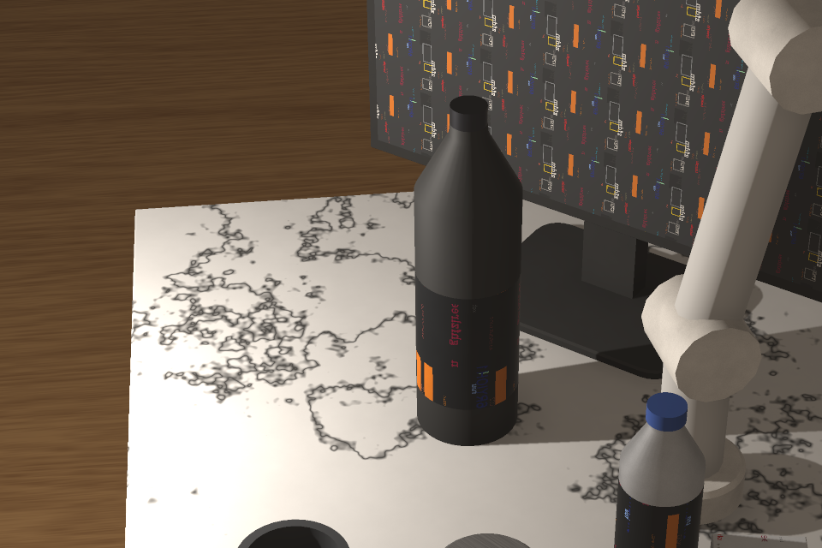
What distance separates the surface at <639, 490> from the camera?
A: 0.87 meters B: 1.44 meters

B

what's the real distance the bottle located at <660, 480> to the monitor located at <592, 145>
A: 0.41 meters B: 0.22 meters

A

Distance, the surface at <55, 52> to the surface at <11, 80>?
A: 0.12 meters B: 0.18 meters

A

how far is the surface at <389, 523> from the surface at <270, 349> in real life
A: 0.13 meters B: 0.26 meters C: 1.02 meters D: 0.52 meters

B

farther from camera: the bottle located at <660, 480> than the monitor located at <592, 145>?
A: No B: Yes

A

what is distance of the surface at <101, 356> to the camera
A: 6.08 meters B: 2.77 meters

B

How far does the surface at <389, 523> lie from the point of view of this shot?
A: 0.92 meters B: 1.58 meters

B

